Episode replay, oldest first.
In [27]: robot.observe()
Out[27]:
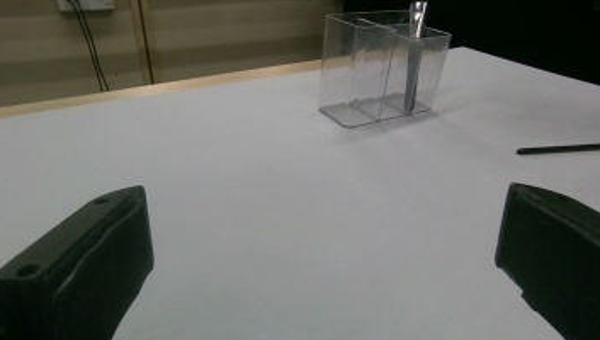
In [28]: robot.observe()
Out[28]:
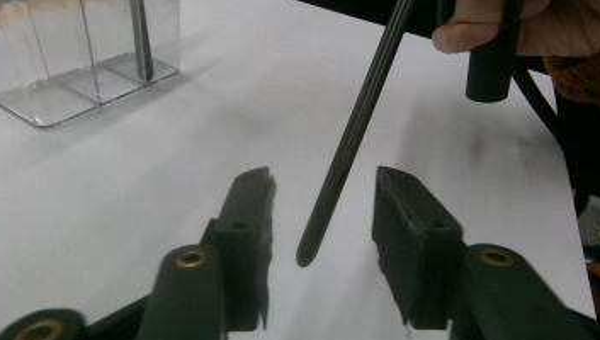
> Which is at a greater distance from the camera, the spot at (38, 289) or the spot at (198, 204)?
spot at (198, 204)
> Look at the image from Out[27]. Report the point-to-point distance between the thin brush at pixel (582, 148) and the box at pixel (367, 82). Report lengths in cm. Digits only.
22.2
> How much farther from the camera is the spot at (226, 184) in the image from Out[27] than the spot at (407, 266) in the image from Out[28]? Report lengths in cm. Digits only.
20.7
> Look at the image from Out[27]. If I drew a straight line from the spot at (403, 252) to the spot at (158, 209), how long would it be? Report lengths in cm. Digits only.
16.8
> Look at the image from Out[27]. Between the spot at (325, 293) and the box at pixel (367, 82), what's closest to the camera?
spot at (325, 293)
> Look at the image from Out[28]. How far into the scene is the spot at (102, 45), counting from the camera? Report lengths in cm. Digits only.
23.5
